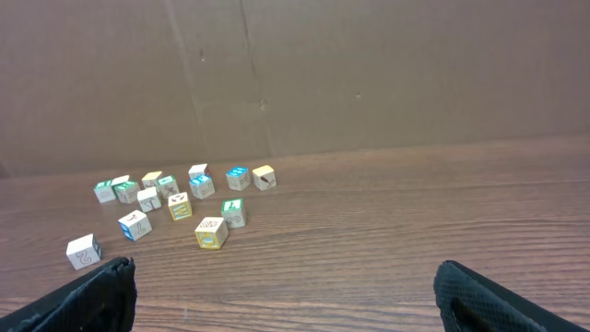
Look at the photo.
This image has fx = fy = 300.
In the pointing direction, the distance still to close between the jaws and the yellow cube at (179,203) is 33 centimetres.
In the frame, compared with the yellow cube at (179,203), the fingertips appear lower.
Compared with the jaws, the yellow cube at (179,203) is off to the left.
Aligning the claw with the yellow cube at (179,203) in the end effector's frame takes 18 centimetres left and 18 centimetres down.
